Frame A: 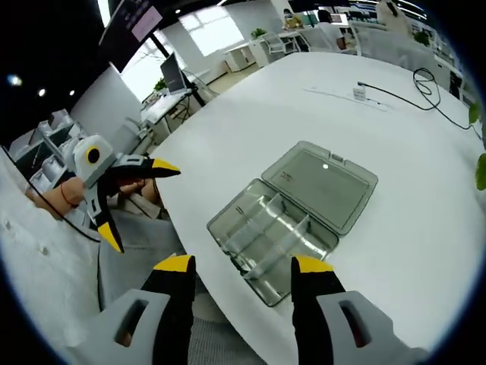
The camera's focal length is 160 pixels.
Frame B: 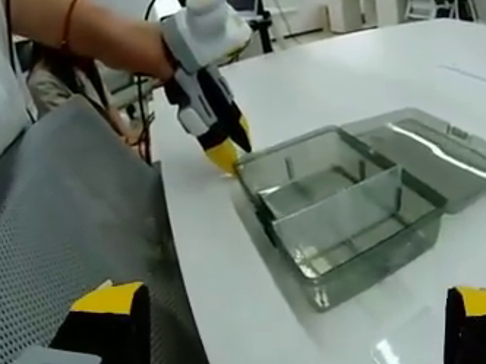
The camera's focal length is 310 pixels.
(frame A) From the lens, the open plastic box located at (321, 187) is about 8.9 inches away.
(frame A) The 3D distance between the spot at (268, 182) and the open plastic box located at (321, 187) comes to 3.4 inches.
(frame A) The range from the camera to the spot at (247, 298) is 7.8 inches.
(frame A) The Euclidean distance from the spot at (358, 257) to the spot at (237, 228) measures 8.1 inches.
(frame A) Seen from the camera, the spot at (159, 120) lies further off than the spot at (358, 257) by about 19.9 inches.
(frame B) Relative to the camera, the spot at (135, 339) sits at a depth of 4.6 inches.
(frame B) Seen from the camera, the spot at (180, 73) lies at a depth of 11.5 inches.
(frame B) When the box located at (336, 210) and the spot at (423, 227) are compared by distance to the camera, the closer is the spot at (423, 227).
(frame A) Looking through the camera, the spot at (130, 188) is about 37.4 inches away.
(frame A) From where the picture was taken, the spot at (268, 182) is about 10.1 inches away.
